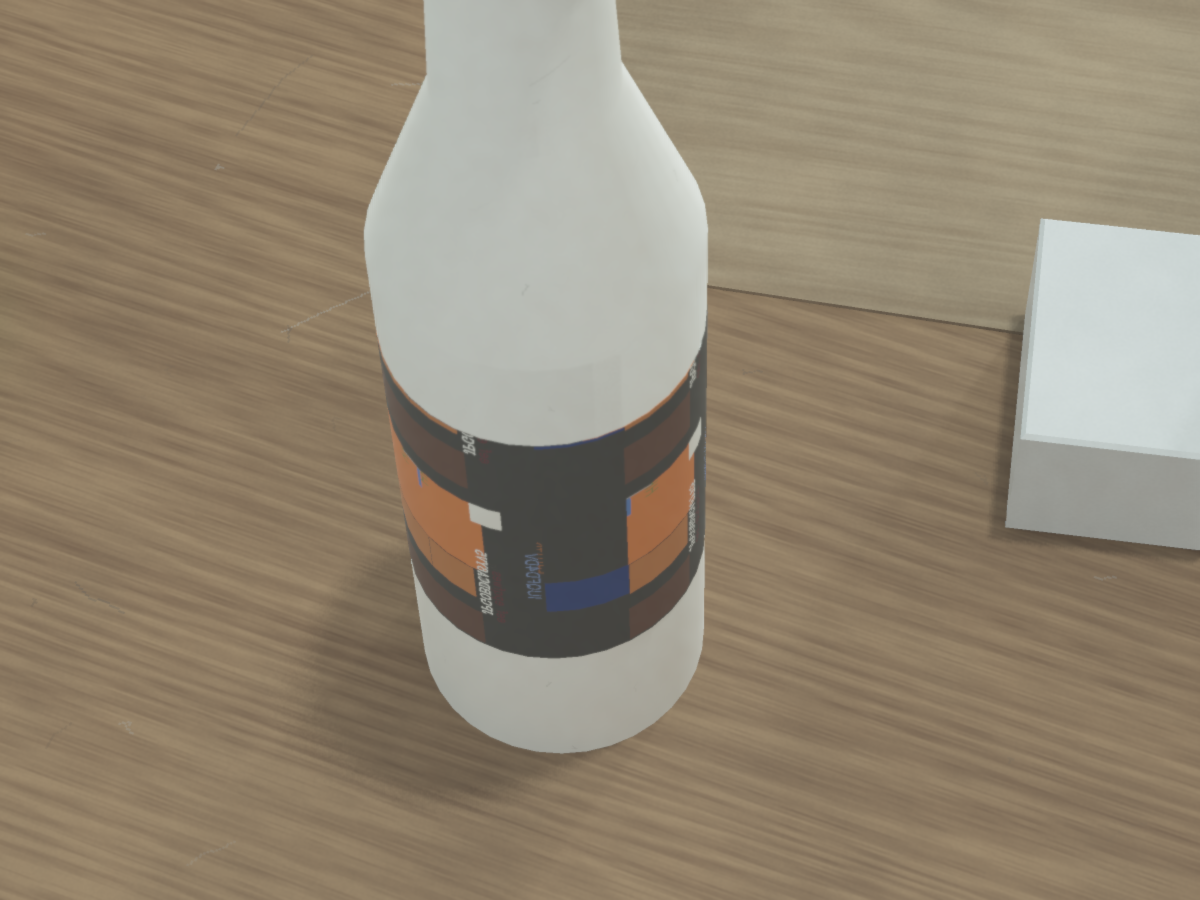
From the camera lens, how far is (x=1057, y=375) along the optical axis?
60.5 cm

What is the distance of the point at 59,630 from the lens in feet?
2.034

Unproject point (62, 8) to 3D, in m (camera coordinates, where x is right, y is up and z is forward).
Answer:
(-0.134, 0.110, 0.720)

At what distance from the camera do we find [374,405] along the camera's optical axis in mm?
651

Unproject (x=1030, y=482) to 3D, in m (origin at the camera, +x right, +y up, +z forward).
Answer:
(0.091, -0.007, 0.610)

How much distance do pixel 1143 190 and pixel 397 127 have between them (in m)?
0.178

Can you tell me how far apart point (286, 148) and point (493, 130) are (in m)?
0.244

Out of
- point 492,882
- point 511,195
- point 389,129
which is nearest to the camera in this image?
point 511,195

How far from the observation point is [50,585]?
626 mm

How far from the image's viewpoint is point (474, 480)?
0.519 meters

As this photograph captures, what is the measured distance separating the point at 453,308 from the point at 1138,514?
0.640 ft

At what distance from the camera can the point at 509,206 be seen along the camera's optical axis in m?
0.467

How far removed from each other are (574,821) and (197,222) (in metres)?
0.182

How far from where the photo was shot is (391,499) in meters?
0.636

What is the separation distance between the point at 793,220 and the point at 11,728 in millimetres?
215

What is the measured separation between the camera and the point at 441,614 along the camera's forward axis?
57.4 centimetres

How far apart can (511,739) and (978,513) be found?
116mm

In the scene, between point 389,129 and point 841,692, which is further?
point 389,129

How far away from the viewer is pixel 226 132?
696 mm

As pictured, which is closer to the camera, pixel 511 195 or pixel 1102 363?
pixel 511 195

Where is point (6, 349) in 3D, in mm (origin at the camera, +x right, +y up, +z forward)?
(-136, 23, 662)

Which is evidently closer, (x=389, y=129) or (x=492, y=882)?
(x=492, y=882)

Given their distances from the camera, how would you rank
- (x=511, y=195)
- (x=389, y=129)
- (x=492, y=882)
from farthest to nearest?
(x=389, y=129) > (x=492, y=882) > (x=511, y=195)
